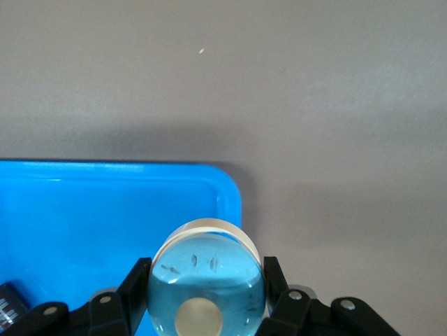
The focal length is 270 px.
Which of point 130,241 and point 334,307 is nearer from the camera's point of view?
point 334,307

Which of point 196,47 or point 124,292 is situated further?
point 196,47

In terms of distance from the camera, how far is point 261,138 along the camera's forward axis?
0.865 feet

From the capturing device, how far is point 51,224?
0.987 feet

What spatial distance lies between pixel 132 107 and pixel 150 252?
0.155 m

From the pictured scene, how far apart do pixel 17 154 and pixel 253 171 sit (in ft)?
0.844

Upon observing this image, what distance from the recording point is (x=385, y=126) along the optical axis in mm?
250

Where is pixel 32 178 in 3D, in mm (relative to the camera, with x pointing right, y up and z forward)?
(-210, -10, 292)

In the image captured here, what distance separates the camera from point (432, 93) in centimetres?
24.1

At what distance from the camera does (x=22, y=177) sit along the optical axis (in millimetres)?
293

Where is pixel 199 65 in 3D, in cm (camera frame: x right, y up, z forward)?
(-2.5, 9.9, 25.7)

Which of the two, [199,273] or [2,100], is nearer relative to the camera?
[199,273]

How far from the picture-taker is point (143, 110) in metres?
0.270

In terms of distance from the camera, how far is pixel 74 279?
31.3 centimetres

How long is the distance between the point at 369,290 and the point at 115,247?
0.906ft

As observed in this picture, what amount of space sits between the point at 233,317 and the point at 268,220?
6.69 inches

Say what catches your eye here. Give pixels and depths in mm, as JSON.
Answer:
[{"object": "blue bell", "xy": [208, 280], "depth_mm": 114}]

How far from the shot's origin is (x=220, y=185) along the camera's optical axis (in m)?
0.244
